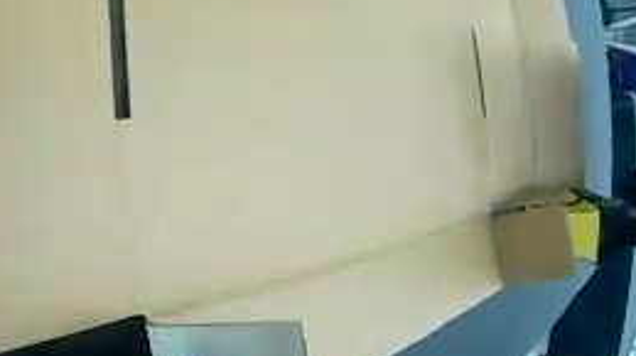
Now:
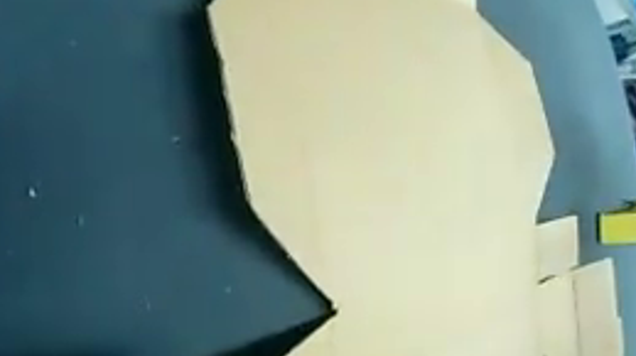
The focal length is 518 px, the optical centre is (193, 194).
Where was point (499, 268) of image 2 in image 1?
out of view
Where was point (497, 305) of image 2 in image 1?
out of view
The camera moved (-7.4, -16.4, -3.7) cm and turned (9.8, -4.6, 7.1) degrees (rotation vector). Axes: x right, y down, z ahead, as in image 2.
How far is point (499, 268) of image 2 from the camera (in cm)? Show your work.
Same point in image 1: out of view, so can't triangulate
Depth by eye ≈ 24.2 cm
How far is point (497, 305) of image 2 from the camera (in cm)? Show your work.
Same point in image 1: out of view, so can't triangulate
Depth by eye ≈ 23.6 cm
